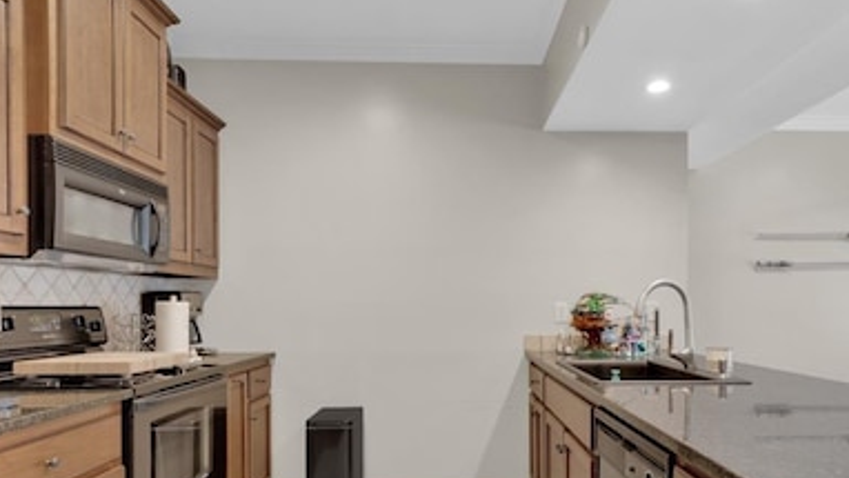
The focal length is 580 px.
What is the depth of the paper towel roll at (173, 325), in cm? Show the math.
Endpoints: (174, 297), (174, 354)
Actual size ≈ 26.5 cm
Apparent size = 354 - 297 = 57 px
Distance from the camera = focal length × actual size / apparent size = 580 × 26.5 / 57 = 269.6 cm
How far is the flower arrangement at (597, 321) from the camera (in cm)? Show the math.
Endpoints: (594, 292), (594, 349)
Actual size ≈ 30.8 cm
Apparent size = 349 - 292 = 57 px
Distance from the camera = focal length × actual size / apparent size = 580 × 30.8 / 57 = 313.4 cm
